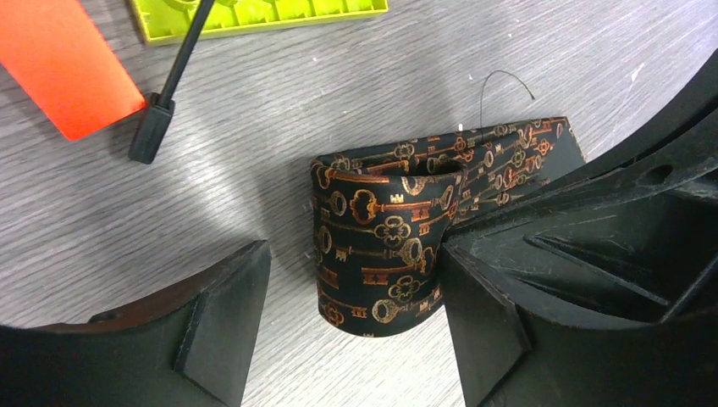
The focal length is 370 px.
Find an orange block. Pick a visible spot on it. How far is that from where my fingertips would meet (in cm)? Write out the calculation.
Where the fingertips would meet: at (351, 249), depth ≈ 14.9 cm
Orange block: at (58, 58), depth ≈ 9.9 cm
Forward = object depth − fingertip depth = 9.9 − 14.9 = -5.0 cm
Right of the fingertips ≈ -7.9 cm
Down from the fingertips ≈ -5.8 cm
Total distance = √(forward² + right² + down²) = √((-5.0)² + (-7.9)² + (-5.8)²) = 11.0 cm
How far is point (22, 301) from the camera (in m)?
0.114
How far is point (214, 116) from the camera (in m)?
0.137
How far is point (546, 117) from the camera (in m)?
0.256
